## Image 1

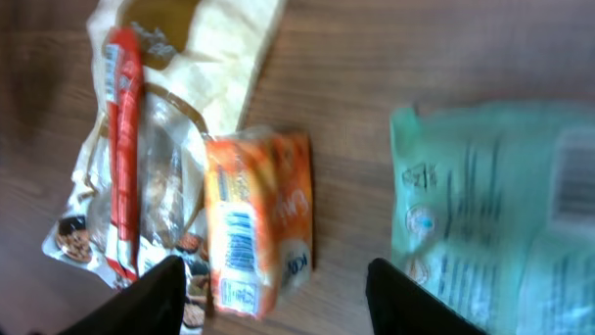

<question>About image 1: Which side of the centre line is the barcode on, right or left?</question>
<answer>Right</answer>
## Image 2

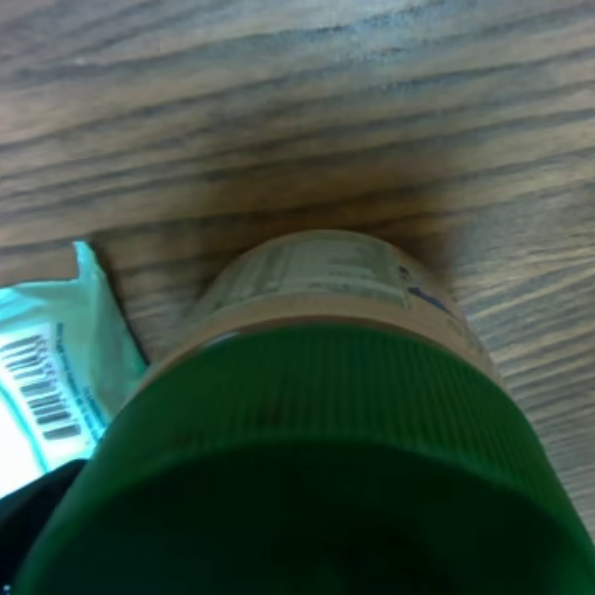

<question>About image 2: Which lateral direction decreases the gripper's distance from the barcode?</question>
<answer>Left</answer>
